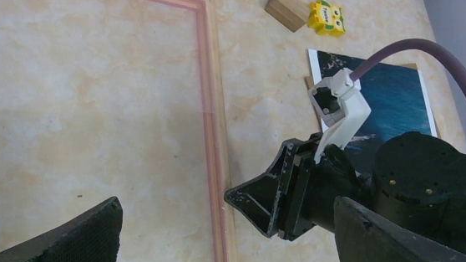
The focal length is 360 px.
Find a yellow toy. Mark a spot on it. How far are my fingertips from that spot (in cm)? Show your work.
Where the fingertips would meet: at (228, 207), depth ~ 14.9 cm
Yellow toy: at (326, 22), depth ~ 57.8 cm
Forward = object depth - fingertip depth = 57.8 - 14.9 = 42.9 cm
Right of the fingertips ~ 15.9 cm
Down from the fingertips ~ -24.0 cm
Straight-line distance = sqrt(forward**2 + right**2 + down**2) = sqrt(42.9**2 + 15.9**2 + (-24.0)**2) = 51.7 cm
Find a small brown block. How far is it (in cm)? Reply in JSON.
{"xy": [285, 8], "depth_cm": 53.0}
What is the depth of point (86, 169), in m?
0.37
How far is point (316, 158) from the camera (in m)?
0.32
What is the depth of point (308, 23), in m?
0.58
